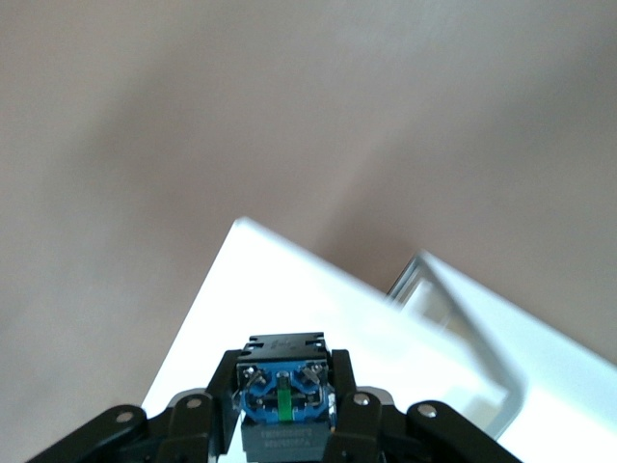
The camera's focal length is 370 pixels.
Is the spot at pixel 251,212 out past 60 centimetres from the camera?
nope

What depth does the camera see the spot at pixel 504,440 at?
38.9 centimetres.

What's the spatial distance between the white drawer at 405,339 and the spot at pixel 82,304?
They're about 45.0 centimetres apart.

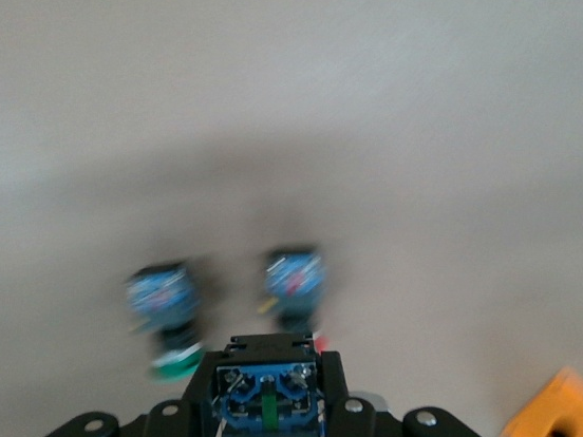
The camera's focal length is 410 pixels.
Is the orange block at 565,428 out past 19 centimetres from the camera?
yep

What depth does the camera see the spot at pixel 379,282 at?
30.2 centimetres.

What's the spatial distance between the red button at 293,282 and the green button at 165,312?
They're about 9.1 centimetres apart.

